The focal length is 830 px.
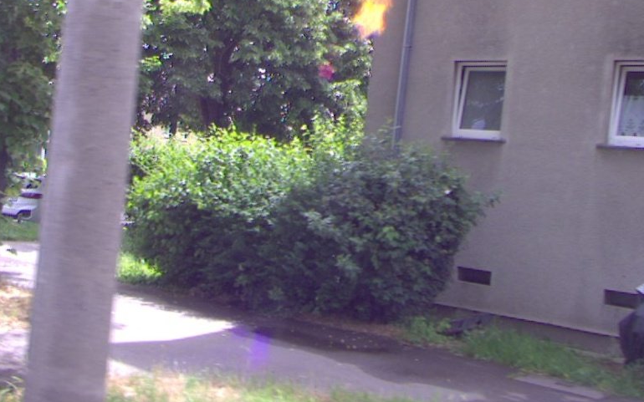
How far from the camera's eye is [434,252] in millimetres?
9135

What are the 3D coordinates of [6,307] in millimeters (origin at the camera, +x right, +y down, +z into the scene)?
(-2836, 913, 7258)

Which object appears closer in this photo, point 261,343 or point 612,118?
point 261,343

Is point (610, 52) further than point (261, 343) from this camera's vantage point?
Yes

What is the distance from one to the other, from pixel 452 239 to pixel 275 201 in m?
2.03

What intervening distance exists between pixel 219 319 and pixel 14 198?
2.60 meters

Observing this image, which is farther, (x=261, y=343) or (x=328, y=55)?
(x=328, y=55)

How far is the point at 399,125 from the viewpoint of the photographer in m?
11.3

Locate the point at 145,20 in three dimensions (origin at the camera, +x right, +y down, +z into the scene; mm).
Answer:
(-560, -546, 2569)

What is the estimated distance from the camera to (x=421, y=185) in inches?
351

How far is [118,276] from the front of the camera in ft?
8.39

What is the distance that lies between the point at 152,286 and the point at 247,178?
2.31 meters

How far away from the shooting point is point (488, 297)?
10.6m

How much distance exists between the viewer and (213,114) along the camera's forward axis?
2522cm

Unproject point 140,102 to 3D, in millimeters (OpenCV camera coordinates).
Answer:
(-562, -292, 2511)

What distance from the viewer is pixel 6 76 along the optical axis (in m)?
7.53

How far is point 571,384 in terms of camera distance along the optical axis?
7705 millimetres

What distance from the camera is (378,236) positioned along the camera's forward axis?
9.12 metres

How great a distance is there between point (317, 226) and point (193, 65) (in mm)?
16974

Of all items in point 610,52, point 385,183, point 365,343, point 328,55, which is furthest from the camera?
point 328,55

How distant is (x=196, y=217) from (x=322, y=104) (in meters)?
12.5

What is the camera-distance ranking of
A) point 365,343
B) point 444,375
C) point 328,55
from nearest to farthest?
1. point 444,375
2. point 365,343
3. point 328,55

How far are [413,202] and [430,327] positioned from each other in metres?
1.69
